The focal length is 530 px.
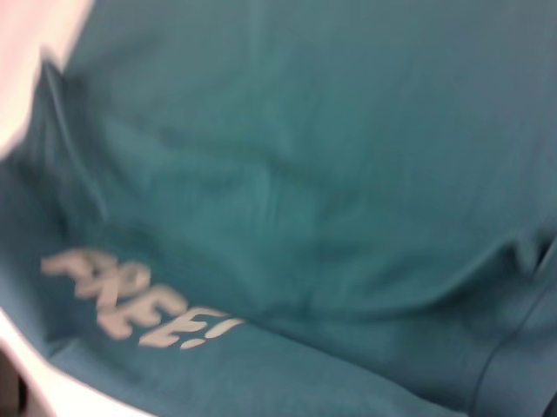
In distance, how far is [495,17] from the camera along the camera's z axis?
1.091 feet

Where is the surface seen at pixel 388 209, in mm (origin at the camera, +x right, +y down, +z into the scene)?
(65, 0, 328)

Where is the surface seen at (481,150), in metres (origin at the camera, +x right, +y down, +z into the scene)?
(0.116, -0.035, 0.312)

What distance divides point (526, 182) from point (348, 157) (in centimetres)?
10.8

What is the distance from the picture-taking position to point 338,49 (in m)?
0.376

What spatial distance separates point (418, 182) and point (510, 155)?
5.3 cm

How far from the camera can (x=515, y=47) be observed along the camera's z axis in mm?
321

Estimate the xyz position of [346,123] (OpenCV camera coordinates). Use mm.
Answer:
(42, -58, 356)

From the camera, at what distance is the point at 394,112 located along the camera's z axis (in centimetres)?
34.4

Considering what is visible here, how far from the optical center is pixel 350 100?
0.360 meters

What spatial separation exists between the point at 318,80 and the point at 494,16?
119 millimetres

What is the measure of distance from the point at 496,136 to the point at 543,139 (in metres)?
0.025

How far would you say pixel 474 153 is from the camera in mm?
314

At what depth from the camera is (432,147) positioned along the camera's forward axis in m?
0.327

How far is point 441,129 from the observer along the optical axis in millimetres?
327

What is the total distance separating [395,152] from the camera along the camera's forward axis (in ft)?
1.104

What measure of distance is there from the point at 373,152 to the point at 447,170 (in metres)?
0.049

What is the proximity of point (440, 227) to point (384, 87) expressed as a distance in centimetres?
10.4
